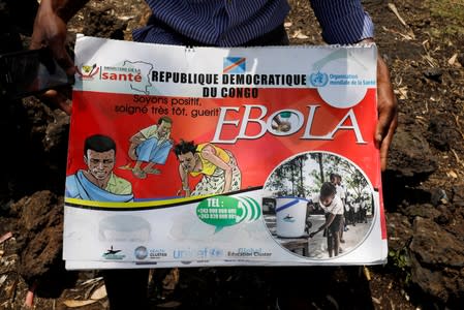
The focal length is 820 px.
The z-distance from the camera to the dry leaf at (78, 303) is 156 centimeters.
Seen from the camera, the spot at (257, 257) lies at a depth of 116 centimeters.
The photo places the poster at (221, 157) at a depth of 117 centimeters.
The Euclidean distance from the poster at (221, 157) to the spot at (257, 257) measures 15 centimeters.
The distance separating the spot at (367, 178) and the dry leaf at (78, 303) is roughly 67 centimeters.
Relative to the camera, the spot at (367, 178) sits at a depth of 117 centimeters.
From the camera's viewpoint, the farther of the spot at (55, 202) and the spot at (373, 212) is the spot at (55, 202).
